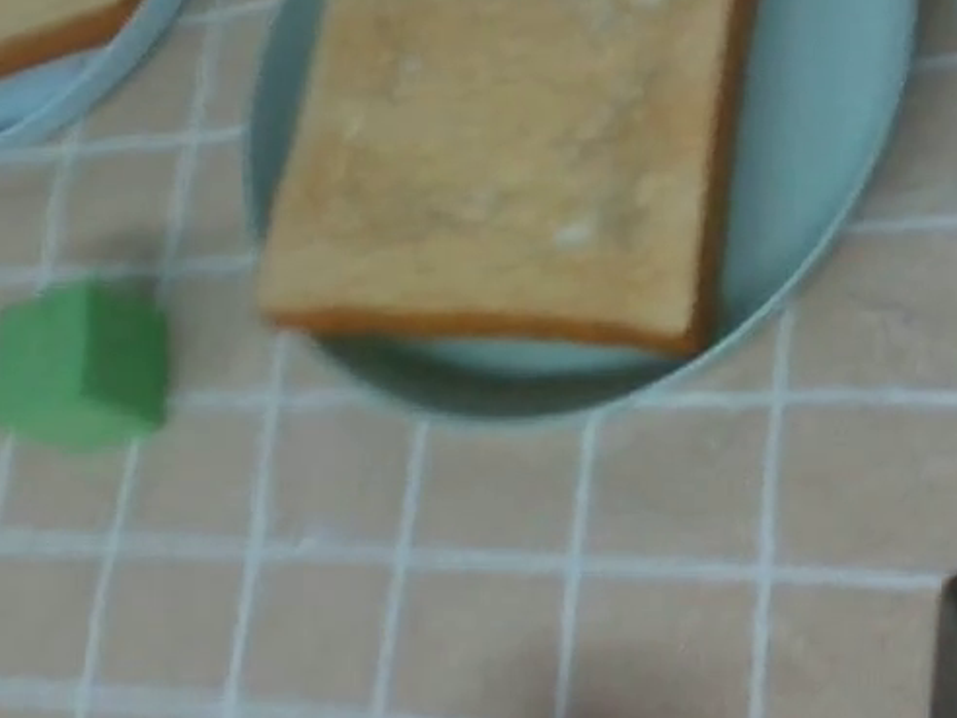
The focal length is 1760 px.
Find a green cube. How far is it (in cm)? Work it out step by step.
Position in the image: (74, 337)
Edge pixels: (74, 450), (82, 285)
Size in the image = sqrt((82 - 74)**2 + (450 - 285)**2) = 165 px
Actual size ~ 4.8 cm
Depth = focal length * actual size / size in the image = 1760 * 4.8 / 165 = 51.2 cm
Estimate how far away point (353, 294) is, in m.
0.436
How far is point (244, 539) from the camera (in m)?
0.466
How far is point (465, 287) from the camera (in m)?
0.424
